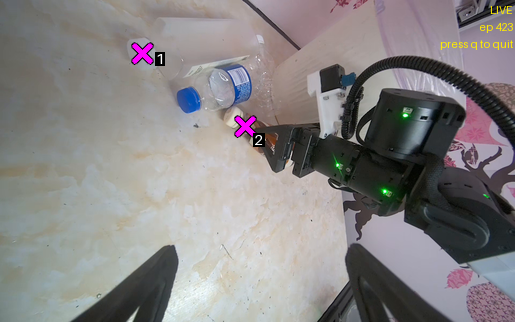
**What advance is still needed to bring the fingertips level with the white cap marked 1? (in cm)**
16.4 cm

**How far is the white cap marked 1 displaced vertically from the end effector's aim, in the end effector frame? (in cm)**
9.1 cm up

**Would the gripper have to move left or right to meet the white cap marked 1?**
left

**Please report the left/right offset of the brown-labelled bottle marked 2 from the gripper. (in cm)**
2.1 cm to the left

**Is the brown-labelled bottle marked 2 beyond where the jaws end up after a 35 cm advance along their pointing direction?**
no

